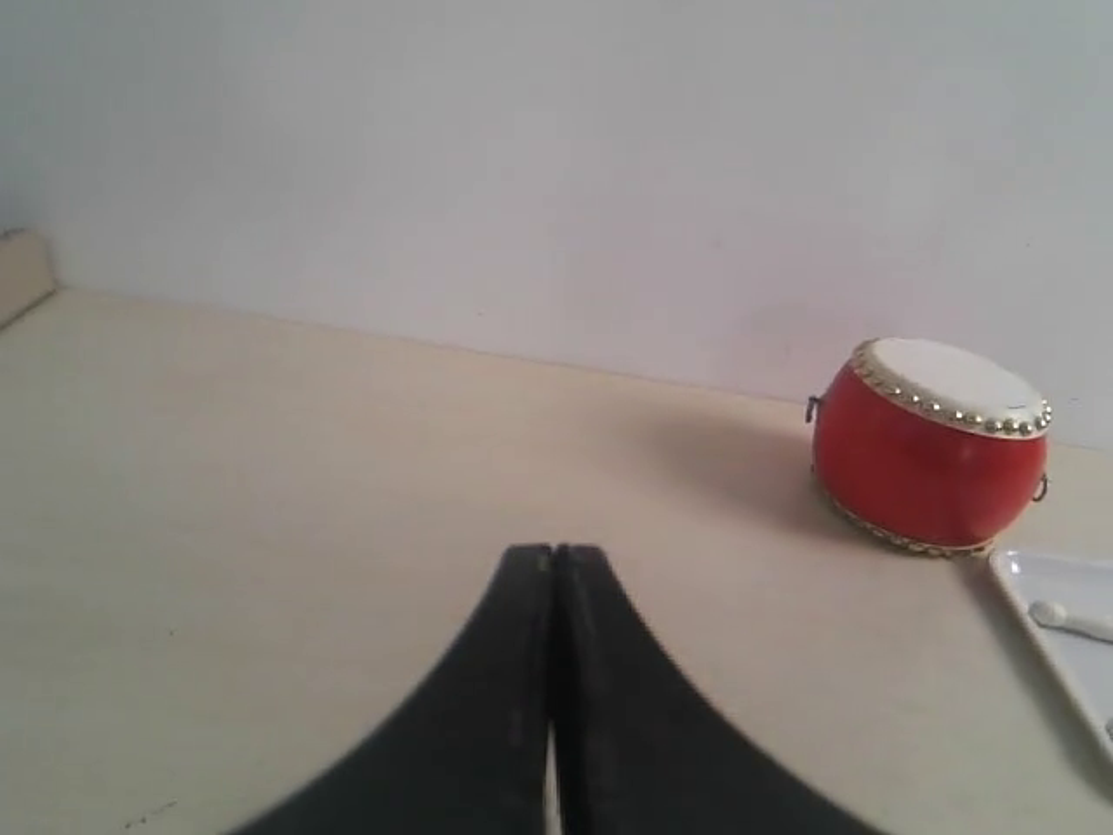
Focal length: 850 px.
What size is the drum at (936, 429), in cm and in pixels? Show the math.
Actual size ≈ 13.9 cm
Endpoints: (875, 535), (980, 355)
Apparent size = sqrt((980 - 875)^2 + (535 - 355)^2) = 208 px
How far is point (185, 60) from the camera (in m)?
0.590
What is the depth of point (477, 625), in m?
0.092
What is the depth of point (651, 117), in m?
0.609
